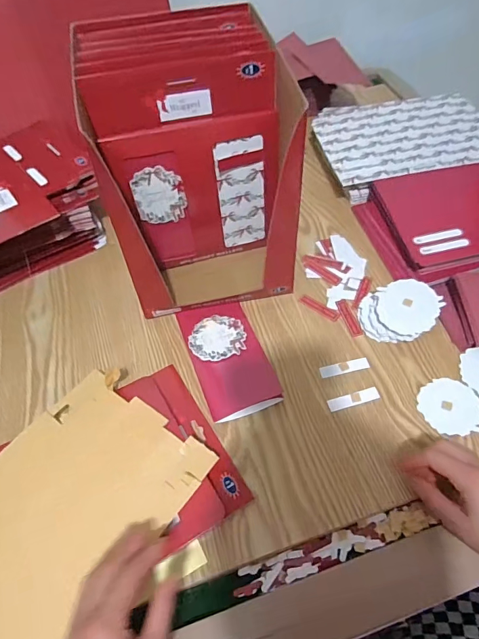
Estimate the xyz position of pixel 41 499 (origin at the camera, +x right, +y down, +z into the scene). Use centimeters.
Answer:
(-19.3, 17.8, 39.1)

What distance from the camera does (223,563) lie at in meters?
0.349

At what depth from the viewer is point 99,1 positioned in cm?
70.0

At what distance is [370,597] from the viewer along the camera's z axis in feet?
1.725

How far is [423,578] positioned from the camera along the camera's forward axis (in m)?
0.511

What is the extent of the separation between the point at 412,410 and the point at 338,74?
63.7 centimetres

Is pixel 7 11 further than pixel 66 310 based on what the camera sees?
Yes

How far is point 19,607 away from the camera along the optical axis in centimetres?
33.4

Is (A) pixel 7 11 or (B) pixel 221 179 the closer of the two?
(B) pixel 221 179

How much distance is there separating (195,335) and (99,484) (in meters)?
0.198

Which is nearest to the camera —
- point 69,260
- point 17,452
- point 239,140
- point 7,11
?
point 17,452

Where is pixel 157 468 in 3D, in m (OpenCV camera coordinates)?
(-0.080, 0.150, 0.393)

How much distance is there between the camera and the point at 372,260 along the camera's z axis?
0.568 metres

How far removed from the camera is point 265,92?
1.457ft

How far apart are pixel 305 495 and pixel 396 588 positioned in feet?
0.965

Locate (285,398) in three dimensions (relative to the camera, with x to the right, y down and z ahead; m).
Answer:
(0.054, 0.092, 0.450)

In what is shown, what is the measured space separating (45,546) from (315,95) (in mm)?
796

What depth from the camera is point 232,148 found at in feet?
1.540

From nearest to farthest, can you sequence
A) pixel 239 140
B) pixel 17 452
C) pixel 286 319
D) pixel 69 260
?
1. pixel 17 452
2. pixel 239 140
3. pixel 286 319
4. pixel 69 260

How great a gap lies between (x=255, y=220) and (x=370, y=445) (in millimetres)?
320

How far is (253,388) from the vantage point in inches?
17.80

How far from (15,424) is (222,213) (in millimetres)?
346

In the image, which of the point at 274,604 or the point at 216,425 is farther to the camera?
the point at 274,604
